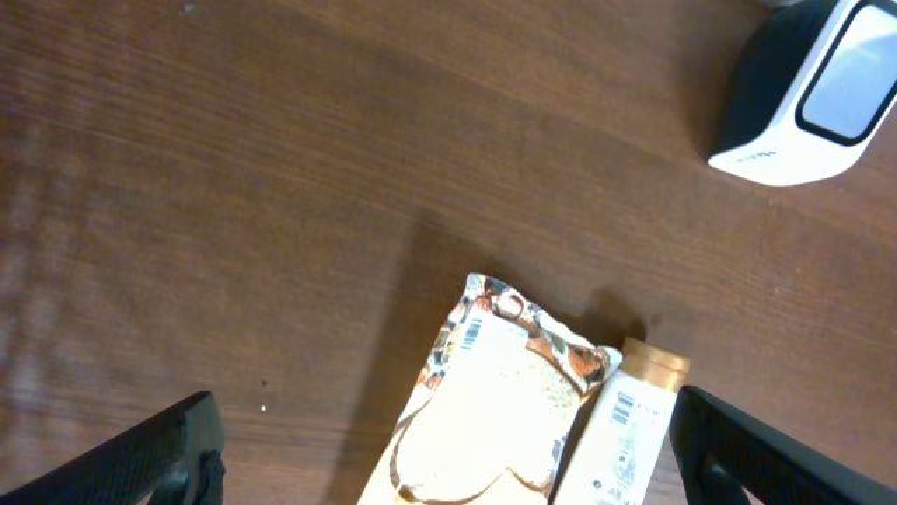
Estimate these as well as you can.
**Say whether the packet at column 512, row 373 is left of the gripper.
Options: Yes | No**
No

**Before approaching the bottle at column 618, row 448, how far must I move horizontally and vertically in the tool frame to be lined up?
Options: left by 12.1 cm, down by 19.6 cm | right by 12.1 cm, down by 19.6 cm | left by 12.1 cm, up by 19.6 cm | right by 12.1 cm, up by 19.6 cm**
right by 12.1 cm, down by 19.6 cm

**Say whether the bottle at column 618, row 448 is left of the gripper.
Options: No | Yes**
No

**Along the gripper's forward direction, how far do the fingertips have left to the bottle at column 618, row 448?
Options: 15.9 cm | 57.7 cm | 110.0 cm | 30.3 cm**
15.9 cm

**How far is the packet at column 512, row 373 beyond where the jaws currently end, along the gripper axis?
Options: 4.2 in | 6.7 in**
6.7 in

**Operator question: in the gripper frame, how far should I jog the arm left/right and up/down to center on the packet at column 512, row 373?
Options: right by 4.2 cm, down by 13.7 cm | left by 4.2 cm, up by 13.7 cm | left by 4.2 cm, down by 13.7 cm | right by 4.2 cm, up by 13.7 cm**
right by 4.2 cm, down by 13.7 cm

